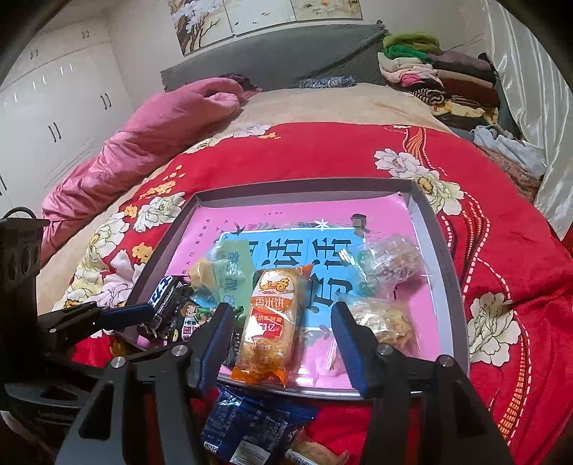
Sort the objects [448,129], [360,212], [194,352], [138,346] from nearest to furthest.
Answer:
1. [194,352]
2. [138,346]
3. [360,212]
4. [448,129]

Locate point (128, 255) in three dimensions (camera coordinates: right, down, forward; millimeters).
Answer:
(-214, 7, 248)

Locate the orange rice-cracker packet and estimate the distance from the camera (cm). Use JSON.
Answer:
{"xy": [268, 322], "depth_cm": 15.1}

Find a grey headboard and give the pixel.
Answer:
(273, 60)

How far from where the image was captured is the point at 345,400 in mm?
111

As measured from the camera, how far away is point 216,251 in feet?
0.65

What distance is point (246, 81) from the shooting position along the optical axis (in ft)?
4.54

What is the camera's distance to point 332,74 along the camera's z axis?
1.34 meters

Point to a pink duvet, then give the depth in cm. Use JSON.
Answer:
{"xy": [143, 143], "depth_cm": 54.0}

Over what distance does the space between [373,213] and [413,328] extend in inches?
5.74

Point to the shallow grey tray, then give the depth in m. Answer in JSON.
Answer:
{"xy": [451, 287], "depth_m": 0.136}

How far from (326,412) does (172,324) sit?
14.4 cm

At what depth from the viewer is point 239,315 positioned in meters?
0.17

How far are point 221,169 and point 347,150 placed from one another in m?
0.25

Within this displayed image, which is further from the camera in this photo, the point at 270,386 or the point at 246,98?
the point at 246,98

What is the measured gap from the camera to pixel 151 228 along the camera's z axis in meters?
0.28

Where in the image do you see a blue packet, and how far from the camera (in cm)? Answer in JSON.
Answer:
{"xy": [251, 422], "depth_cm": 10.5}

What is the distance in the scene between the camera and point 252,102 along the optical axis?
44.22 inches

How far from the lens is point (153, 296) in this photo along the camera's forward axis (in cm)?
19.6

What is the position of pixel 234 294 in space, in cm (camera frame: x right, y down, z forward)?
(-4.4, 3.9, 18.9)

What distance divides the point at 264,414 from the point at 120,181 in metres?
0.72

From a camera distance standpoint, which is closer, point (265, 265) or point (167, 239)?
point (265, 265)
